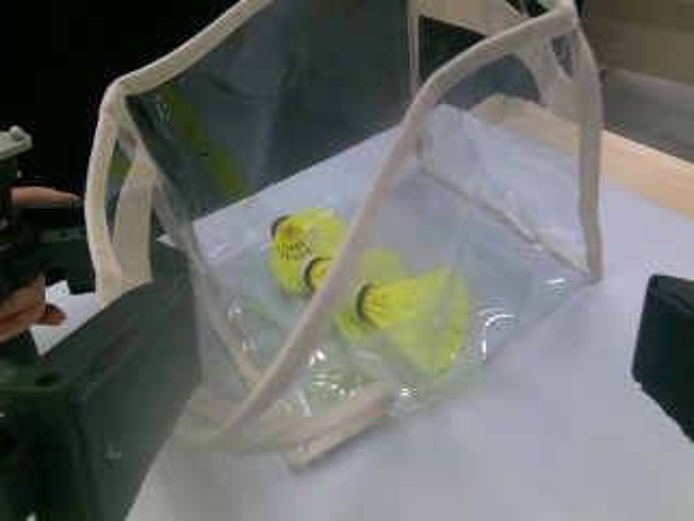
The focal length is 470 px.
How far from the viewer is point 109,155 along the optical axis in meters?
0.225

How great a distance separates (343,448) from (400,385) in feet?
0.170

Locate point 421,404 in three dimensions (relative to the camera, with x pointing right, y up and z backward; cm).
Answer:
(4.6, -8.9, -28.7)

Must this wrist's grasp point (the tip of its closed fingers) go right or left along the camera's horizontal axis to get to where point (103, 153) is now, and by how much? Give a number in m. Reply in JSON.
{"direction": "left", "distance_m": 0.127}

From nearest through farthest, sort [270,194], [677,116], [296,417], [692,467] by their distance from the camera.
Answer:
[692,467] < [296,417] < [270,194] < [677,116]

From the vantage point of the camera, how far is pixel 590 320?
1.002 feet

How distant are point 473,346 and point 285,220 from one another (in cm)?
17.1

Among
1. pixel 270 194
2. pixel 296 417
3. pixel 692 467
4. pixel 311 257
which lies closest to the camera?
pixel 692 467

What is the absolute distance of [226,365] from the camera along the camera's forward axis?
0.337 m

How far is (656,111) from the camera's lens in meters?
1.628

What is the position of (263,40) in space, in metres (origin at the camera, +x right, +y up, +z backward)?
(-0.060, 0.158, -0.341)

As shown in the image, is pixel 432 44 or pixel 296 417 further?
pixel 432 44

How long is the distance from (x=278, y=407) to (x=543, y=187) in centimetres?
29.1

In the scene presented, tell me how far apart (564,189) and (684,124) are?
1546mm

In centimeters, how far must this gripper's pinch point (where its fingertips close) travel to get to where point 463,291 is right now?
21.2

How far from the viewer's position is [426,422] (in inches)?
10.96

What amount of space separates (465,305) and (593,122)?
0.139 m

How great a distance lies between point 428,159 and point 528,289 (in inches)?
6.89

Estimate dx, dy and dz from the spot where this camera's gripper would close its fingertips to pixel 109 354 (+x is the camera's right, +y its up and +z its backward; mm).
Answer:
(-47, -6, 46)

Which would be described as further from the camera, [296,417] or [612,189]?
[612,189]

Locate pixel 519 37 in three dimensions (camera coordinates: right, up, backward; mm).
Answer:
(70, 90, -186)

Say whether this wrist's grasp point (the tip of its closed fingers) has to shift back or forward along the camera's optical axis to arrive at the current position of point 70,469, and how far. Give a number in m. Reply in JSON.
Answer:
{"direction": "back", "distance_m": 0.053}

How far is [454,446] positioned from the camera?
264 mm

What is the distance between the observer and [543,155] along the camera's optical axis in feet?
1.464

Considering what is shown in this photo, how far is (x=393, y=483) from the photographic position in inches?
10.12

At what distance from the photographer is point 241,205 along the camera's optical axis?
479mm

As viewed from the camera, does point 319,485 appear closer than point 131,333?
No
